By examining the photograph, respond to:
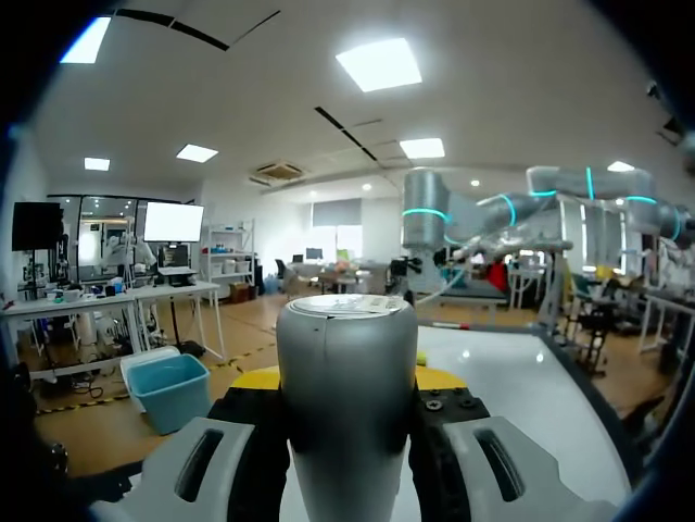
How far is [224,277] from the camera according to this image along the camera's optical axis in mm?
4220

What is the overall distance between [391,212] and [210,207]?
3.904 m

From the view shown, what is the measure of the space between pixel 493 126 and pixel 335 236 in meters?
4.090

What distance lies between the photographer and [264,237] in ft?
16.757

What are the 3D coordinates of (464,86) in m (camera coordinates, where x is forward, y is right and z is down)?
(1.495, 1.071, -1.763)

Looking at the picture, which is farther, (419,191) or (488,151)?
(488,151)

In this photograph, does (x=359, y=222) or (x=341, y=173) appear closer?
(x=341, y=173)

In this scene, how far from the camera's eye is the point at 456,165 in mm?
3486

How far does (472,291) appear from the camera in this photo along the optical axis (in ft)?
5.407

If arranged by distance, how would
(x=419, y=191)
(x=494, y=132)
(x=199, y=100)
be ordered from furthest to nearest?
(x=494, y=132), (x=199, y=100), (x=419, y=191)

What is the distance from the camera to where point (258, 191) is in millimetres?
4903

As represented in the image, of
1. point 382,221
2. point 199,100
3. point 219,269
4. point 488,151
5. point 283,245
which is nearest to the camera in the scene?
point 199,100

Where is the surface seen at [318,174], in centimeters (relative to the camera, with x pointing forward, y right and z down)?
(436.7, -69.8, -192.3)

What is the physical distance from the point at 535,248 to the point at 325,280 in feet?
6.748

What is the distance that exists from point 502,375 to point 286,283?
4.520 m

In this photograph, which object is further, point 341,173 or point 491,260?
point 341,173

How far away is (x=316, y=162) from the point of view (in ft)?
12.276

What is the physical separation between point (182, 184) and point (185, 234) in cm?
339.7

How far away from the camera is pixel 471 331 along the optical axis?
71.2cm

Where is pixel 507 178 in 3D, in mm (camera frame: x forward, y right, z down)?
(3418, 2945, -1722)

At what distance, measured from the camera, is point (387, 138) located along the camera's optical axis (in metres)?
2.856

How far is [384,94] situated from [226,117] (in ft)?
6.043

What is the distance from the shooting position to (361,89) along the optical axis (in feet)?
5.864
